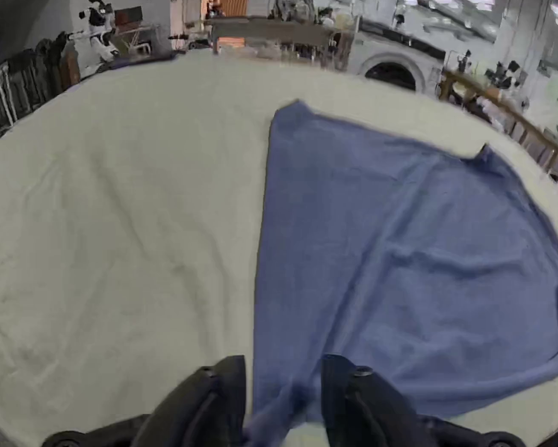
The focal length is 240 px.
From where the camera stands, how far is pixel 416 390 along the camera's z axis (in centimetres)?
13.6

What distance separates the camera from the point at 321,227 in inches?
9.40

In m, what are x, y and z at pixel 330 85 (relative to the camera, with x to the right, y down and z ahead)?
(0.149, -0.407, 0.637)

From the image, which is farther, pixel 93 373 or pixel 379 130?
pixel 379 130

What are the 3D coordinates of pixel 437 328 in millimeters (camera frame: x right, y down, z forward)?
(149, 93, 181)

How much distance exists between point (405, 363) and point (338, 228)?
0.142 m

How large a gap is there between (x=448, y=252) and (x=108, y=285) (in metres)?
0.351

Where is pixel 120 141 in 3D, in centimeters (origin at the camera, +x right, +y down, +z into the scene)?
(-23.0, -12.6, 30.0)

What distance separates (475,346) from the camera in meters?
0.166

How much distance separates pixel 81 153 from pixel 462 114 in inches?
50.94

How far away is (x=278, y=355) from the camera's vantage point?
0.522 feet

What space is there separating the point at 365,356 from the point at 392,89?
97.5 cm

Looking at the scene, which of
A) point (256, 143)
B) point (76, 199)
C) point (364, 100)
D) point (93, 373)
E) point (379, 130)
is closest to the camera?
point (93, 373)

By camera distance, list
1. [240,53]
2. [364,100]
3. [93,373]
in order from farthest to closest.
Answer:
1. [240,53]
2. [364,100]
3. [93,373]

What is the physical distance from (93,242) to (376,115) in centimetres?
57.1

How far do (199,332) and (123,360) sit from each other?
0.208ft

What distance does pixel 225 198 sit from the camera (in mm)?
246

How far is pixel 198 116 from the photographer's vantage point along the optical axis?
1.207 feet

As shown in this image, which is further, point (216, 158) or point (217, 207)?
point (216, 158)

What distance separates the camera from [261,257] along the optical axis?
20.8 cm

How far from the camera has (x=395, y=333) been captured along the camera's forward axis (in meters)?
0.178

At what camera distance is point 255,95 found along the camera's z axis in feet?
1.552

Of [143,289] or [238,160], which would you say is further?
[238,160]
